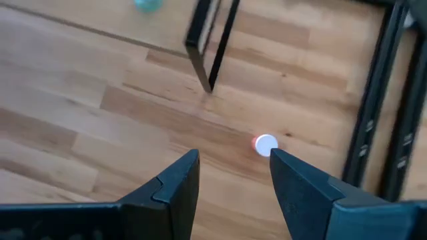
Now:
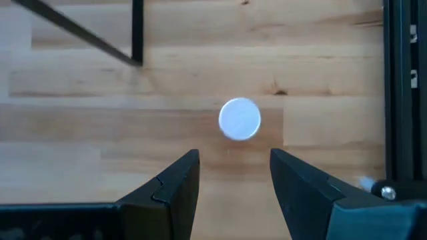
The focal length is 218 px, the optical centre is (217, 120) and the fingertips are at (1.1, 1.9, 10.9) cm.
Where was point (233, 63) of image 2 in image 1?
[266, 109]
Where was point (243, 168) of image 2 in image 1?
[253, 172]
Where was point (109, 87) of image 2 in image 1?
[187, 99]
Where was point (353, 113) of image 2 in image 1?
[326, 158]
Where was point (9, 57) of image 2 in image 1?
[128, 61]
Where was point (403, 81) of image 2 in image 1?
[357, 150]
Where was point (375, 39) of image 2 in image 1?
[350, 121]
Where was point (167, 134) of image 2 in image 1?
[215, 139]
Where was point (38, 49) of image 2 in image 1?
[149, 62]
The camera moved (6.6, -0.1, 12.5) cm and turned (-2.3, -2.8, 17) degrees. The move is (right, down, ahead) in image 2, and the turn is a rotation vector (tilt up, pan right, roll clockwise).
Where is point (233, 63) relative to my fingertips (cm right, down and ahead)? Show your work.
In image 1: (266, 109)
Lens distortion: small
Corrected for the turn = (266, 109) rotated by (2.3, 2.8, -17) degrees = (271, 84)
Shift in x = 271 - 233 = 38 px
Pixels from centre = 271 - 217 = 54 px
Depth = (focal length * move right - pixels from centre * move ahead) / shift = (218 * 6.6 - 54 * 12.5) / 38 = (1438.8 - 675) / 38 = 763.8 / 38 = 20.1 cm
Right of the camera = (x - centre x) * depth / focal length = (233 - 217) * 20.1 / 218 = 1.5 cm
Down from the camera = (y - centre y) * depth / focal length = (63 - 120) * 20.1 / 218 = -5.3 cm
Offset = (right, down, depth) - fingertips = (1.5, -5.3, 20.1) - (1.1, 1.9, 10.9) = (0.4, -7.2, 9.2) cm
Would closing now pinch that exact spot? no
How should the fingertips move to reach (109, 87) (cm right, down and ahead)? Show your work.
In image 1: (187, 99)
Lens distortion: small
Corrected for the turn = (187, 99) rotated by (2.3, 2.8, -17) degrees = (191, 99)
Shift in x = 191 - 109 = 82 px
Pixels from centre = 191 - 217 = -26 px
Depth = (focal length * move right - pixels from centre * move ahead) / shift = (218 * 6.6 - (-26) * 12.5) / 82 = (1438.8 - (-325)) / 82 = 1763.8 / 82 = 21.5 cm
Right of the camera = (x - centre x) * depth / focal length = (109 - 217) * 21.5 / 218 = -10.7 cm
Down from the camera = (y - centre y) * depth / focal length = (87 - 120) * 21.5 / 218 = -3.3 cm
Offset = (right, down, depth) - fingertips = (-10.7, -3.3, 21.5) - (1.1, 1.9, 10.9) = (-11.8, -5.2, 10.6) cm
Would closing now pinch that exact spot? no
